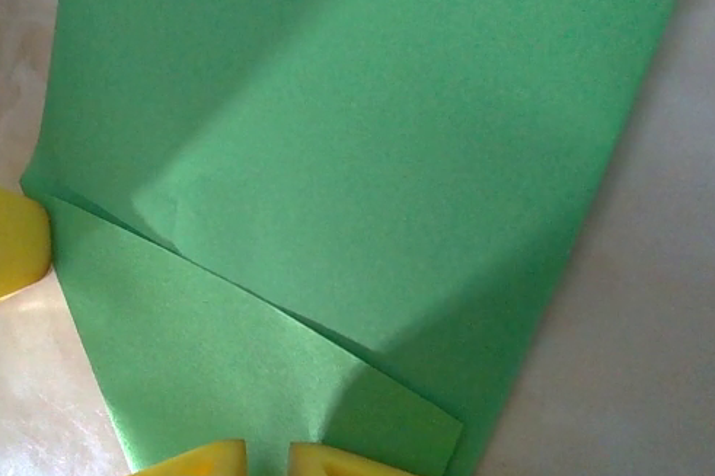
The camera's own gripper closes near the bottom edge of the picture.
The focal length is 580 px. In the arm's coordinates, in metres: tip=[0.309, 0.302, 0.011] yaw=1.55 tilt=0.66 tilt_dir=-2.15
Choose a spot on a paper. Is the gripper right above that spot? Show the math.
Paper: pixel (389, 146)
Where the gripper would land: (283, 464)
Offset right in the picture ≈ 0.018 m
Offset up in the picture ≈ 0.051 m
Picture right, in the arm's axes = (cos(yaw), sin(yaw)) = (cos(1.55), sin(1.55)) = (0.021, 1.000)
Picture up, in the arm's axes = (-sin(yaw), cos(yaw)) = (-1.000, 0.021)
Move = offset right × picture right + offset up × picture up = 0.018 × (0.021, 1.000) + 0.051 × (-1.000, 0.021) = (-0.051, 0.019) m
New position = tip + move = (0.309, 0.302) + (-0.051, 0.019) = (0.258, 0.321) m
Length of the move = √((-0.051)² + 0.019²) = 0.054 m
Lined up (within 0.02 m)? 0.054 ≥ 0.02, so no
